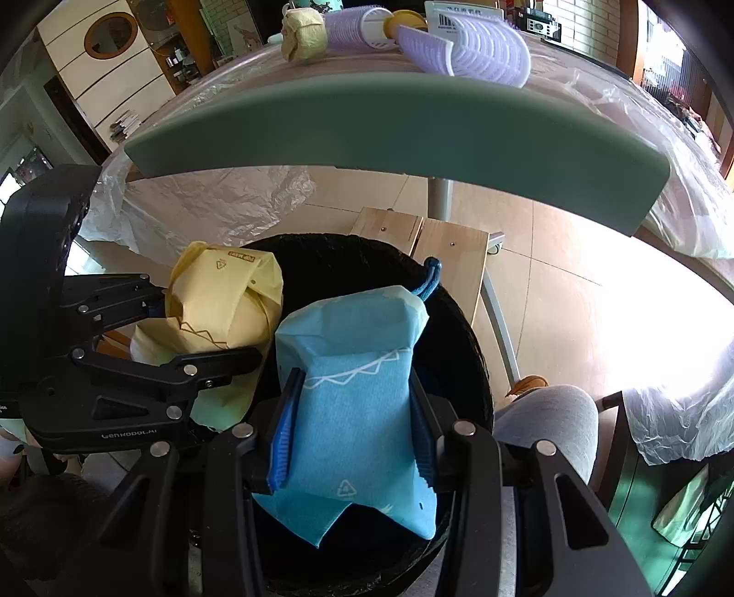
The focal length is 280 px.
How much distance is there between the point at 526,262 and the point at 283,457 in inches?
42.37

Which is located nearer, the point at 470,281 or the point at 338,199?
the point at 470,281

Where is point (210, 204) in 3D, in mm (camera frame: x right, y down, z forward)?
(-268, -194, 452)

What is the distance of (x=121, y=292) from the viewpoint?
135 millimetres

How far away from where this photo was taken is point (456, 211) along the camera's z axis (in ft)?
3.40

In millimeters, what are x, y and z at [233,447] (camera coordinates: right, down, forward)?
(-33, 38, 66)

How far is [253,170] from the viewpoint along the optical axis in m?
0.49

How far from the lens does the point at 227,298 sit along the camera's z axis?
0.448 feet

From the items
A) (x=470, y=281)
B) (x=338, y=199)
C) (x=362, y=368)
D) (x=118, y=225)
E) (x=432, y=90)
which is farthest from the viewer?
(x=338, y=199)

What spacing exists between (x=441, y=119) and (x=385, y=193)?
1.16m

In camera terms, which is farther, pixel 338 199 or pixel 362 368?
pixel 338 199

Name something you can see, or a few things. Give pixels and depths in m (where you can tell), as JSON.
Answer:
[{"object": "grey-clad knee", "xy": [550, 422], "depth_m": 0.188}, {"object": "crumpled yellow ball", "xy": [303, 34]}, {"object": "folded blue wrapper", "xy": [353, 380], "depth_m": 0.098}, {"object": "wooden wheeled board", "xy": [440, 239], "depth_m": 0.463}]

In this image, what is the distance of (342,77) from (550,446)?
0.440ft

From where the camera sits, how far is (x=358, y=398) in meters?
0.09

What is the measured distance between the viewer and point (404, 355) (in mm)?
106

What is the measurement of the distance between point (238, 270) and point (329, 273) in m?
0.08

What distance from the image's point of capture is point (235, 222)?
516mm

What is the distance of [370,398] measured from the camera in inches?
3.71
